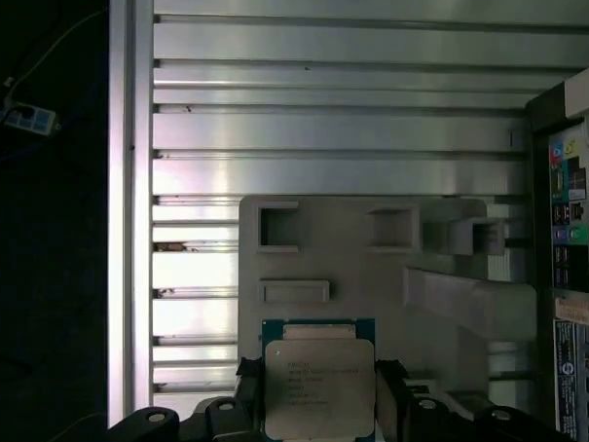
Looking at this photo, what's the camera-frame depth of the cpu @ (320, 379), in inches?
About 5.5 inches.
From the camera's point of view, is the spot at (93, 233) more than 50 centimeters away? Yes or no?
Yes
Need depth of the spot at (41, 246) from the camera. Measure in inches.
About 43.5 inches from the camera.
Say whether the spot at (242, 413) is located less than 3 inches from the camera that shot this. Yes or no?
No
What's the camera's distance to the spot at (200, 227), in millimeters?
It's about 330 millimeters away.
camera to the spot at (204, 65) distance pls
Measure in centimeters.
Roughly 33.8 centimeters from the viewpoint.
